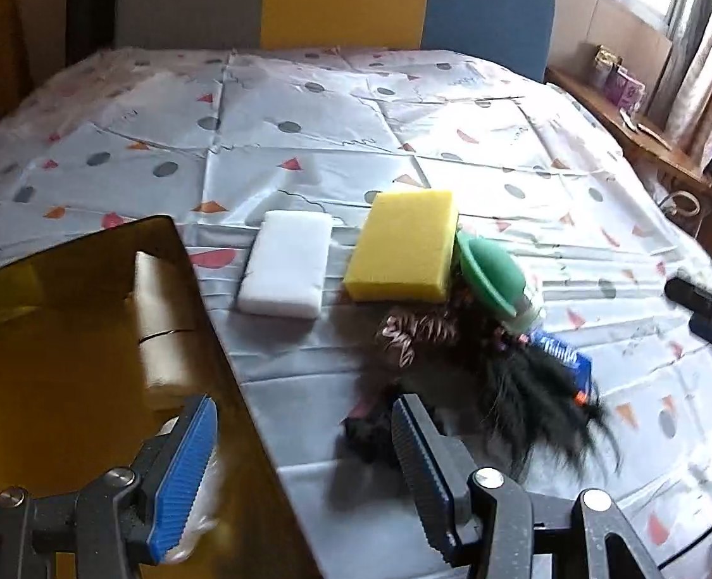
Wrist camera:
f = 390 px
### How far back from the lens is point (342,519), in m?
It's about 0.190 m away.

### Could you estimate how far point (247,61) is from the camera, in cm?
56.5 cm or so.

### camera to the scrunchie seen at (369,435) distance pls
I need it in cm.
Roughly 19.9 cm.

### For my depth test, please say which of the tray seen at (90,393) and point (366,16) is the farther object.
Point (366,16) is further away.

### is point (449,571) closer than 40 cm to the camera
Yes

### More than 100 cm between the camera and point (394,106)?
No

